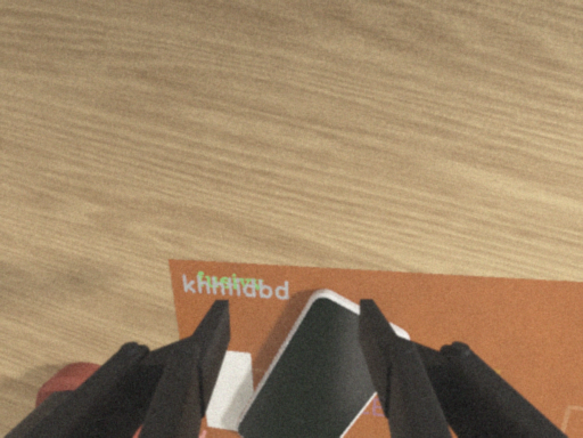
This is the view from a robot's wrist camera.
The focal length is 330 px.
1. How far is the spot at (506, 17) located from the phone near (313, 376)?
1) 230 mm 2) 142 mm
1
2. quick q: the phone near (313, 376) under 170 mm from the cam?
1) No 2) Yes
1
3. What depth does the camera see the spot at (506, 17) at?
1) 87 mm 2) 158 mm 3) 285 mm
2
4. Estimate depth: the spot at (260, 371).
1) 440 mm 2) 245 mm
2
5. How far do you reckon the spot at (47, 92) is from the spot at (393, 253)?
1) 50 mm 2) 110 mm 3) 241 mm 4) 527 mm
3
6. What's the spatial distance between the spot at (260, 371) and the spot at (183, 170)?
1) 92 mm 2) 152 mm 3) 252 mm
2
7. need distance the spot at (394, 290) to the spot at (539, 400)
1) 224 mm 2) 115 mm
2
8. camera to the spot at (47, 92) distance pls
1) 215 mm 2) 111 mm 3) 806 mm 4) 416 mm
1
